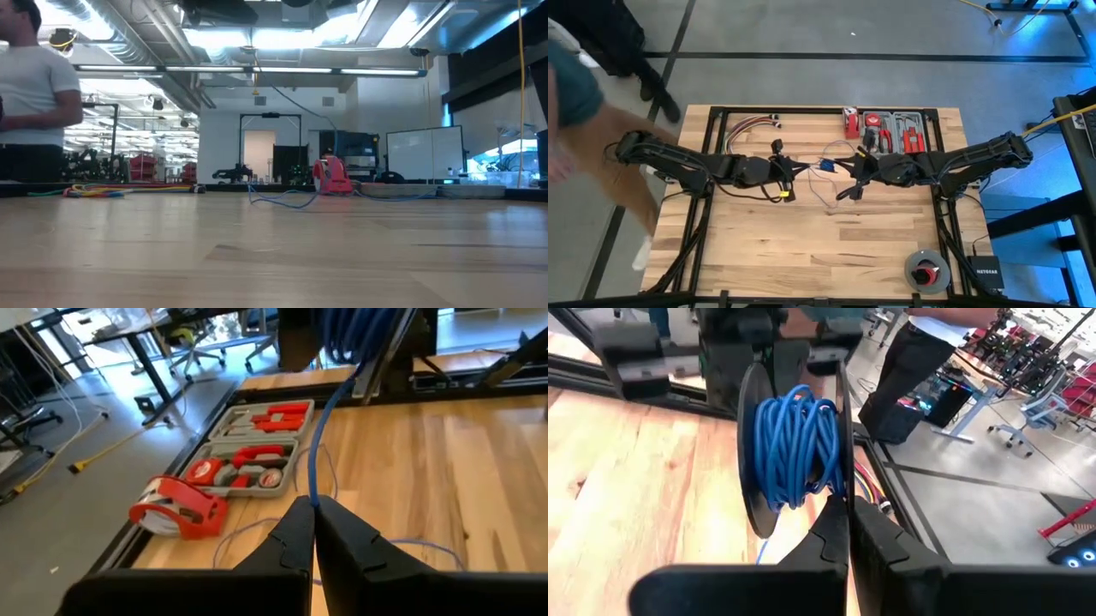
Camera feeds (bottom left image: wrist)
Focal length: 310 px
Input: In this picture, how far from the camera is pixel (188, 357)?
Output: 337.0 cm.
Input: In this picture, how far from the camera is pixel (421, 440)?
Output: 48.0 cm.
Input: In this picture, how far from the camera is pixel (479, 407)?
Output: 49.7 cm.
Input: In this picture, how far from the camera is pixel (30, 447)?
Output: 291.8 cm.
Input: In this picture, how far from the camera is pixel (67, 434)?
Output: 319.0 cm.
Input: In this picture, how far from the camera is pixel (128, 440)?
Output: 268.0 cm.
